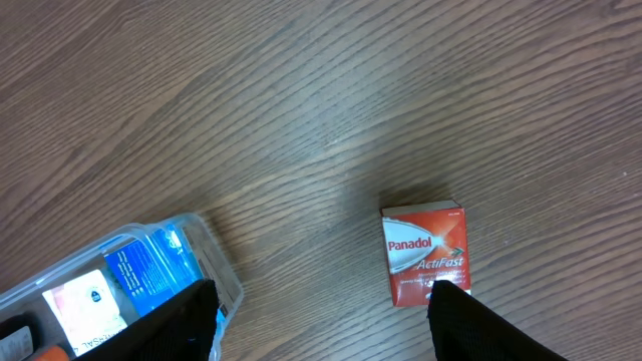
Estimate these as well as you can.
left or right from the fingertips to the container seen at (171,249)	Left
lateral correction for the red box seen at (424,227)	Right by 9 centimeters
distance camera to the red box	29 centimeters
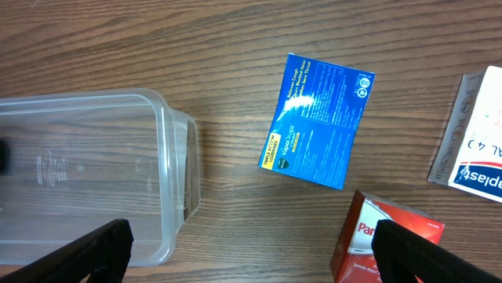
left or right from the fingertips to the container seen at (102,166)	Left
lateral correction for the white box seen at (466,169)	Right by 18 centimeters
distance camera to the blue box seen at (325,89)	24 centimeters
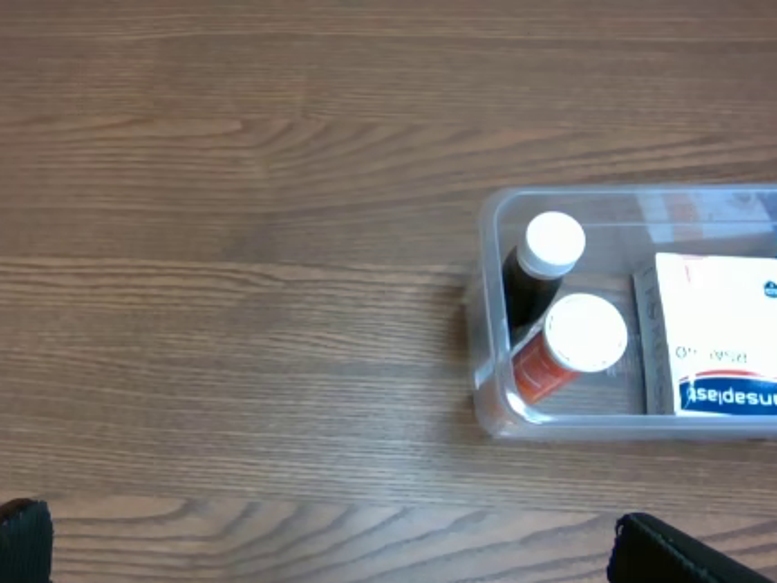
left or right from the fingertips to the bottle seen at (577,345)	Right
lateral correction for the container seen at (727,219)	Right by 23 centimeters
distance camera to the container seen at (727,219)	34 centimeters
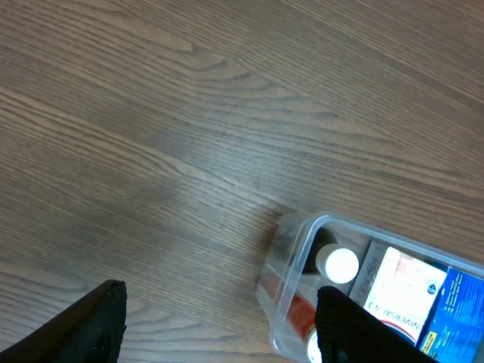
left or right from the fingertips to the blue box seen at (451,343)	Right
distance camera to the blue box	38 centimeters
